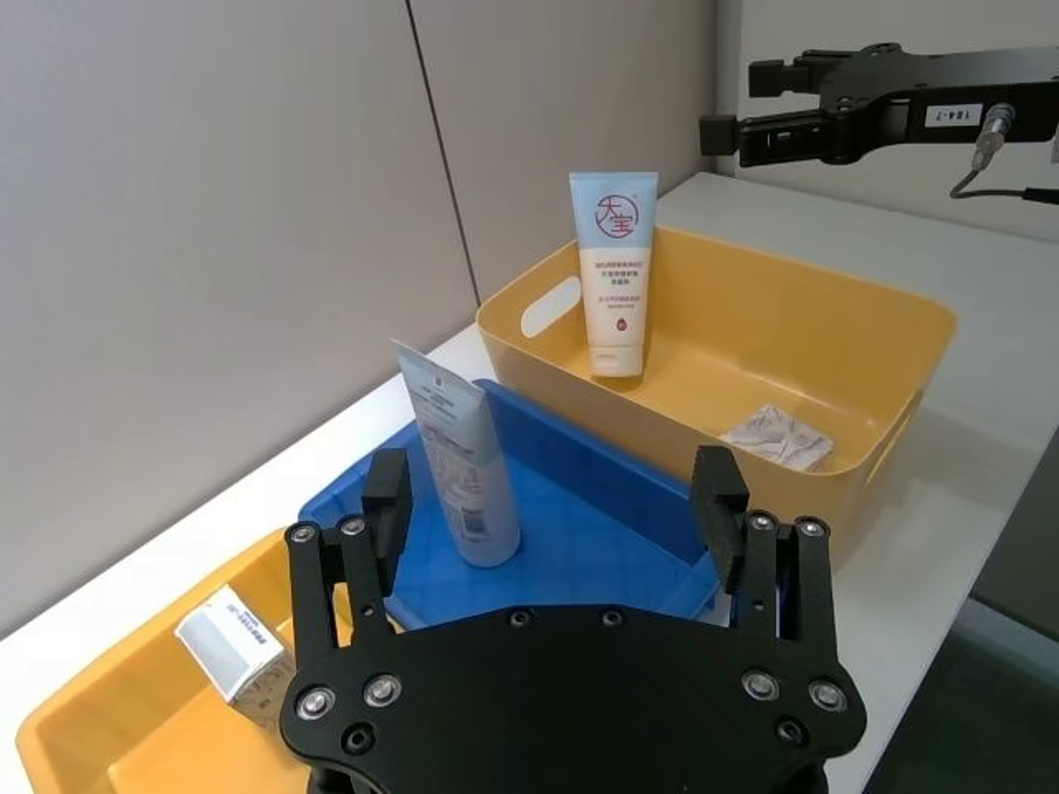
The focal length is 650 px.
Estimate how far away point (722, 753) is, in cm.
9.8
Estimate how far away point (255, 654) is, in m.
0.29
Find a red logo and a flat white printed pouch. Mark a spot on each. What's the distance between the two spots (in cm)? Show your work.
Red logo: at (618, 217), depth ≈ 50.0 cm
Flat white printed pouch: at (776, 437), depth ≈ 50.8 cm
Gap in the image plane ≈ 21.1 cm
Depth gap = 50.8 − 50.0 = 0.8 cm
Total distance = √(gap in the image plane² + depth gap²) = √(21.1² + 0.8²) = 21.1 cm
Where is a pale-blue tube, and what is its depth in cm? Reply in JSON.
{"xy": [455, 472], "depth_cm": 40.1}
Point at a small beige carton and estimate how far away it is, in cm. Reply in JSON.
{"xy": [240, 647], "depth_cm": 29.3}
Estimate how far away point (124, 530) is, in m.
0.49
